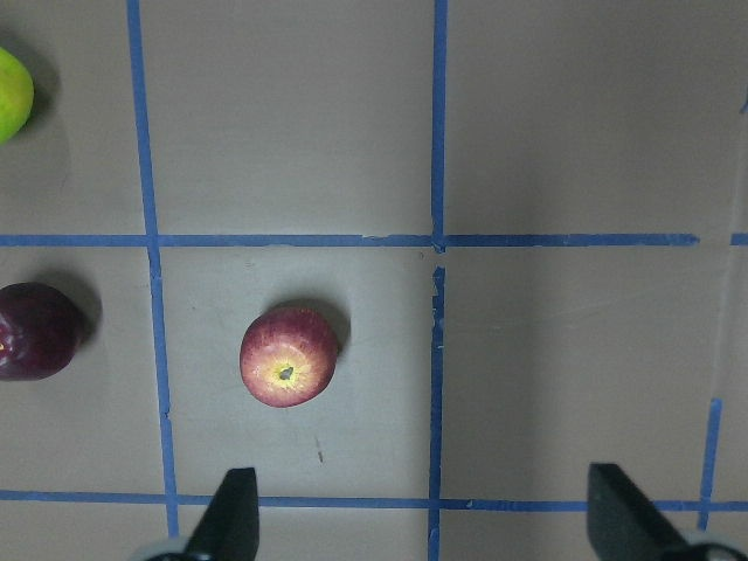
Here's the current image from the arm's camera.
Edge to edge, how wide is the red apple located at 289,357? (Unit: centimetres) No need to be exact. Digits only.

7

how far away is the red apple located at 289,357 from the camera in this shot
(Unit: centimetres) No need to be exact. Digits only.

40

